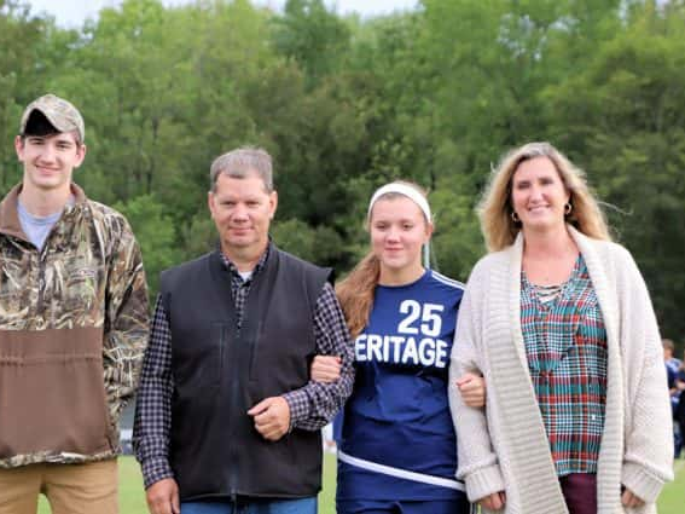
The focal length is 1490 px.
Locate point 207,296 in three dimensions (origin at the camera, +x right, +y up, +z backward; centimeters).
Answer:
(-56, -16, -612)

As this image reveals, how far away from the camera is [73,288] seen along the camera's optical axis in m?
5.83

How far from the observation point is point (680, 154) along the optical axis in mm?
50391

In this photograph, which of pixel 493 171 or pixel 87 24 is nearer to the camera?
pixel 493 171

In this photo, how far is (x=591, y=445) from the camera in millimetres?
6012

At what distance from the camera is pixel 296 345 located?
6060 millimetres

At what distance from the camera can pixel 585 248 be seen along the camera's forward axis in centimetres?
625

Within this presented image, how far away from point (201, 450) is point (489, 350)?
1242mm

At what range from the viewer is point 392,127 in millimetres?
58089

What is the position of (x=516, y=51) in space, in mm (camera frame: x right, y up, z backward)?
(6724, 7941, -57789)

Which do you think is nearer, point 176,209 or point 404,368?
point 404,368

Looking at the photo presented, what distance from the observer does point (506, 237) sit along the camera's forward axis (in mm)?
6537

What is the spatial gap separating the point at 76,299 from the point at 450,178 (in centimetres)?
4970

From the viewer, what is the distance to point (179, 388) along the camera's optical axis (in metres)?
6.05

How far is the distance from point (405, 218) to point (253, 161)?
2.44 ft

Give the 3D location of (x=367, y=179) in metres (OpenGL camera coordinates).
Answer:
(0.94, 2.87, -55.41)

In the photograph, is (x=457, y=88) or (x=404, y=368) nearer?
(x=404, y=368)

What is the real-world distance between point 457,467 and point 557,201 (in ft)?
3.91

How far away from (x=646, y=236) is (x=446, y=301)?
155 ft

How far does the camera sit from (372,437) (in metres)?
6.26

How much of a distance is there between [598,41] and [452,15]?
18.7 ft
